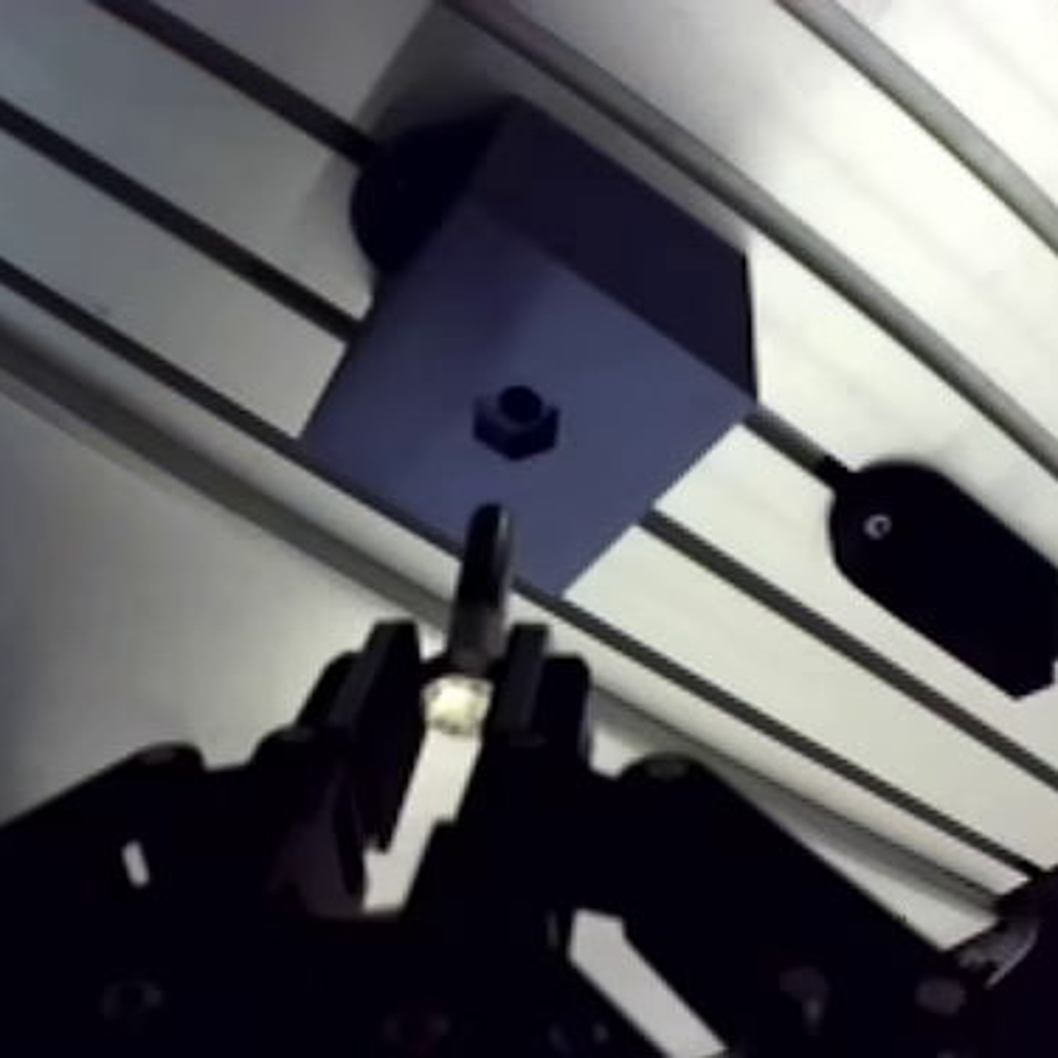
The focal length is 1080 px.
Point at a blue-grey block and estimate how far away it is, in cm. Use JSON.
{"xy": [564, 296], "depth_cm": 21.0}
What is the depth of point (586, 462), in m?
0.236
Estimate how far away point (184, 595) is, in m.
0.352
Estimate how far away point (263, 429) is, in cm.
32.5
